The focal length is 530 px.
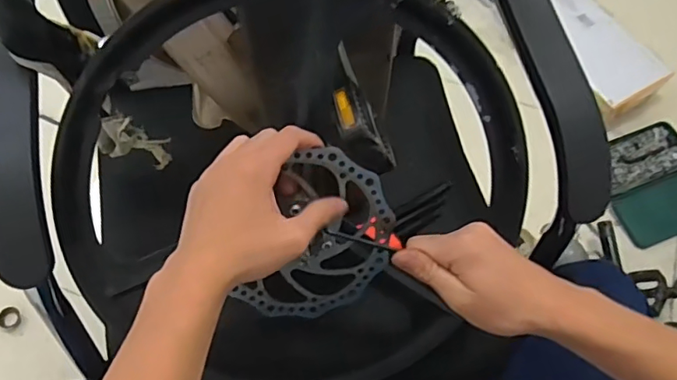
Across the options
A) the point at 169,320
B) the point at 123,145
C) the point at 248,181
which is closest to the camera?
the point at 169,320

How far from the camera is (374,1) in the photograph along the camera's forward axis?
42.6 cm

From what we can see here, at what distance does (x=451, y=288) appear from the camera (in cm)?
40.4

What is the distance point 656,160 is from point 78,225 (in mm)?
1250

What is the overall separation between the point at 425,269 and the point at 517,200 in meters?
0.145

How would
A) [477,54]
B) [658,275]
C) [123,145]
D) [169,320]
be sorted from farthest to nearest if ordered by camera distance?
[658,275]
[123,145]
[477,54]
[169,320]

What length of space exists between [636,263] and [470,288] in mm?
911

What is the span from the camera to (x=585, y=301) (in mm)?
394

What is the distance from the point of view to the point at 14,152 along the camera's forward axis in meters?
0.410

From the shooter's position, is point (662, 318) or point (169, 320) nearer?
point (169, 320)

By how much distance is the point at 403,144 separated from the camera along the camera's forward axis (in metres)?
0.725

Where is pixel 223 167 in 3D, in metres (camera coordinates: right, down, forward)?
(-0.085, -0.016, 0.387)

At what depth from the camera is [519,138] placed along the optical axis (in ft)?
1.566

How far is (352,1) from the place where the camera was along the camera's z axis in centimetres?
42.3

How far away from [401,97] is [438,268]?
36.1cm

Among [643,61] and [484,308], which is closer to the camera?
[484,308]

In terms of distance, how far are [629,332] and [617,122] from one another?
1.064 m

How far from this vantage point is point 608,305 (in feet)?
1.287

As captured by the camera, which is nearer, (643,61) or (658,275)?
(658,275)

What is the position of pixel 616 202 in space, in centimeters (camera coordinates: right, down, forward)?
(59.0, 3.1, 120.0)

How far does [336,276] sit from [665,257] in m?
0.980

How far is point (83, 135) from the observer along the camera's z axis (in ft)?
1.419

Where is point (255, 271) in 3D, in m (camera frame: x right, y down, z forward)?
(-0.057, 0.056, 0.360)
